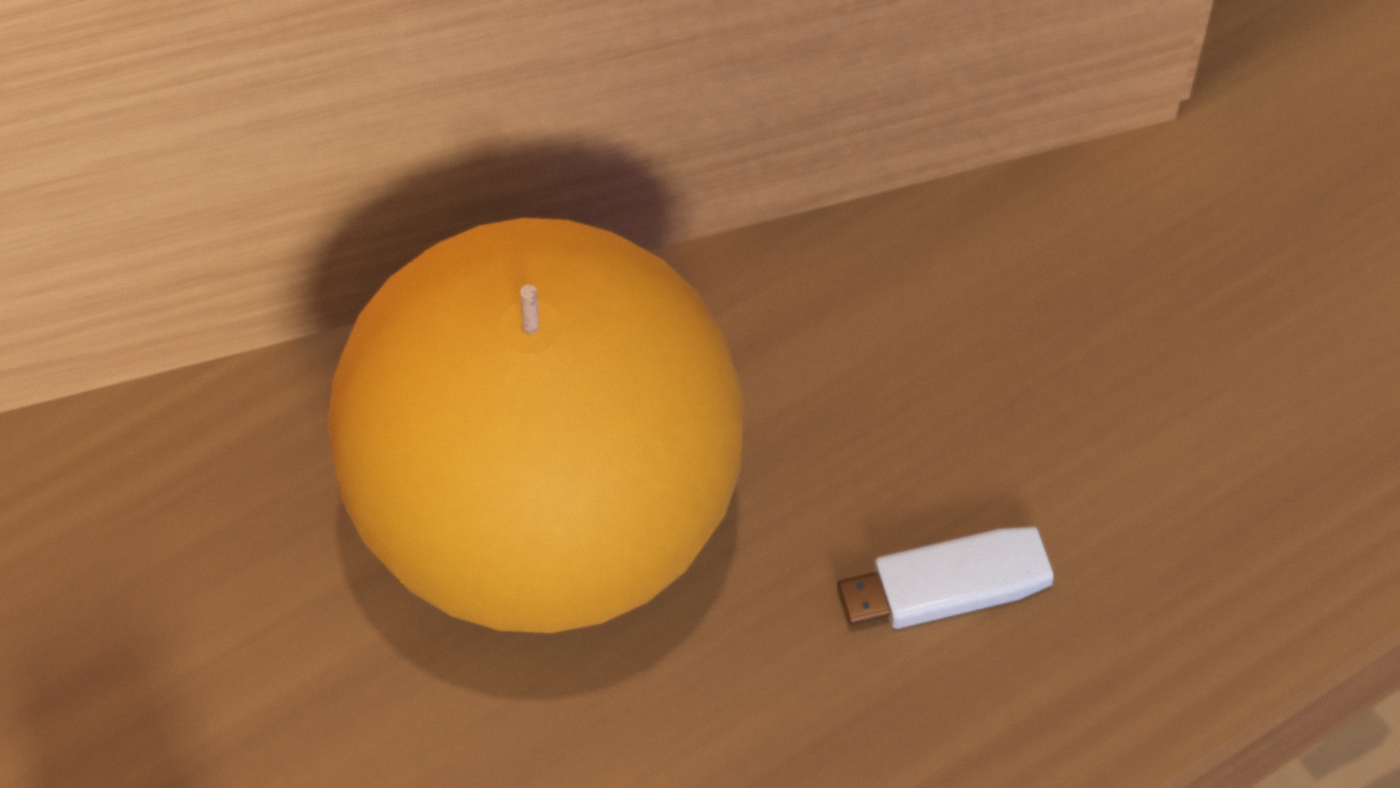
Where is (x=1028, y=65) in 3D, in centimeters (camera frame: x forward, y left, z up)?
(56.1, -5.7, 5.7)

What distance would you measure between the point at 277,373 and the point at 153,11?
100 millimetres

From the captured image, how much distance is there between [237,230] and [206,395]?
0.04 meters

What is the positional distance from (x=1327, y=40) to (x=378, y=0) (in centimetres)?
19.8

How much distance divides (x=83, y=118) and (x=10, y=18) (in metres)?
0.03

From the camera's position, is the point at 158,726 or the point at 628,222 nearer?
the point at 158,726

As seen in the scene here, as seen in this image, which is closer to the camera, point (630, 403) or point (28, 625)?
point (630, 403)

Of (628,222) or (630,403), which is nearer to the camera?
(630,403)

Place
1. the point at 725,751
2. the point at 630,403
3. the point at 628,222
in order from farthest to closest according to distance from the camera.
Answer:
1. the point at 628,222
2. the point at 725,751
3. the point at 630,403

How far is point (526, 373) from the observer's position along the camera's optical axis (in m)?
0.49

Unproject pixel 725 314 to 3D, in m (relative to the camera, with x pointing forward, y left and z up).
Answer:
(0.570, -0.004, 0.014)

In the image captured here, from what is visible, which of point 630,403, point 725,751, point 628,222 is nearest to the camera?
point 630,403

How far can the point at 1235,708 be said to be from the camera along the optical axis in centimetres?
53.3

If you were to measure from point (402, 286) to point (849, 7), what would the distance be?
8.7 cm

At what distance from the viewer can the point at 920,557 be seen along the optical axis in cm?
54.0

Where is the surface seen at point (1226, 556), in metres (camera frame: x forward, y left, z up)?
(0.547, -0.089, -0.027)

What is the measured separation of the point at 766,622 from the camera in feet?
1.77

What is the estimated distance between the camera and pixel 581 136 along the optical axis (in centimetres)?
53.9

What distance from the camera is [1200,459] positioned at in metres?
0.56

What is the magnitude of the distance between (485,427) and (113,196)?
74mm

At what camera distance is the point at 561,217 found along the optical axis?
558 mm

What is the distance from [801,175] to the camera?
22.44 inches

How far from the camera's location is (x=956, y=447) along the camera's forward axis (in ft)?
1.83
